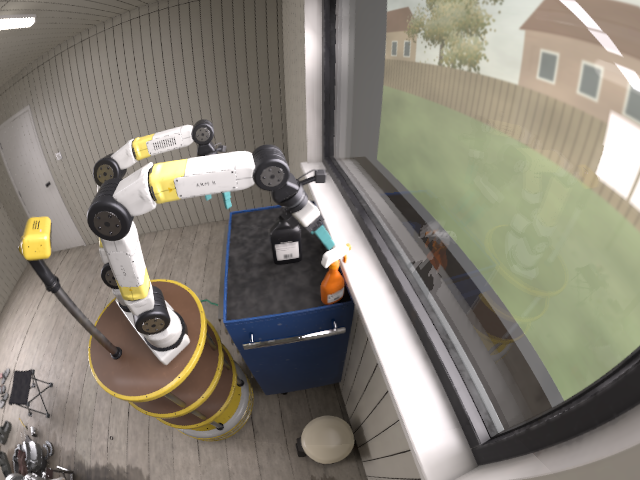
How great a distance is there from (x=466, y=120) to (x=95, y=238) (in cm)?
465.5

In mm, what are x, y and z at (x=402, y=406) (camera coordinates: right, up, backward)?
(188, -380, -491)

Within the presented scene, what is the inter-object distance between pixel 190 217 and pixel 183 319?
7.487ft

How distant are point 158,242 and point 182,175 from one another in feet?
8.998

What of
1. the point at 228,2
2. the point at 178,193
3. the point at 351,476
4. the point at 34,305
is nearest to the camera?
the point at 178,193

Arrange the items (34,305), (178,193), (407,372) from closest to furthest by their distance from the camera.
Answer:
(178,193) → (407,372) → (34,305)

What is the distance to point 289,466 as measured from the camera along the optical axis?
3.584 feet

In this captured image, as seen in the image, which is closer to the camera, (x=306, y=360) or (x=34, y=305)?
(x=306, y=360)

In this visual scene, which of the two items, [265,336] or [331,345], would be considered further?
[331,345]

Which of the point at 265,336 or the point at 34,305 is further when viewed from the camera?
the point at 34,305

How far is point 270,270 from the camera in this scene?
3.304 ft

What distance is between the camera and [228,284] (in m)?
0.947

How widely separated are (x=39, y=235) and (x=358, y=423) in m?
1.484

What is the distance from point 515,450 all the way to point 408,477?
430 millimetres

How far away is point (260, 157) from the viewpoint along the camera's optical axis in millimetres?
465

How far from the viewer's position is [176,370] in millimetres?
717

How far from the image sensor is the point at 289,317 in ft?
2.803

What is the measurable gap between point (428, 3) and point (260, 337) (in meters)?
3.696

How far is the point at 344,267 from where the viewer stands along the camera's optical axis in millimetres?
840

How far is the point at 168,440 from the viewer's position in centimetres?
111.7

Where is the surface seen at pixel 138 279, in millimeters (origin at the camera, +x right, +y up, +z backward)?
(-449, -98, -533)

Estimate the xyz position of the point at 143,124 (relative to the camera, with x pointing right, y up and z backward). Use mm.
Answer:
(-1745, 1142, -1992)

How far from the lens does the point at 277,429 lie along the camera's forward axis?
127.5 cm
